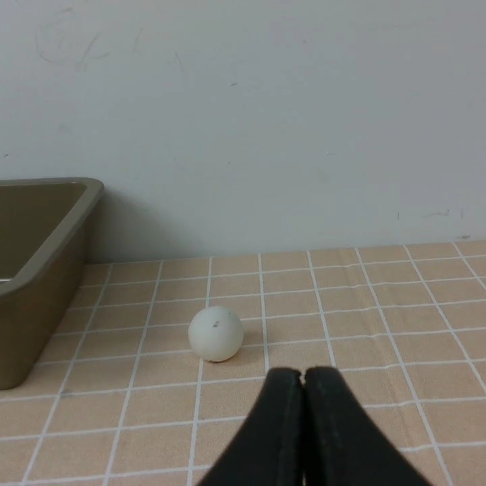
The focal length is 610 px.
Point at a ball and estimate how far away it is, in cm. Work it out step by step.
Position in the image: (217, 326)
Endpoints: (188, 334), (243, 334)
Size in the image = 243 - 188 = 55 px
Actual size ≈ 3.8 cm
Distance = focal length · actual size / size in the image = 610 · 3.8 / 55 = 42.1 cm
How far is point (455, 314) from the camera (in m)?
0.486
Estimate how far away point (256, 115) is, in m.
0.550
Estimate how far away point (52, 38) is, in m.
0.516
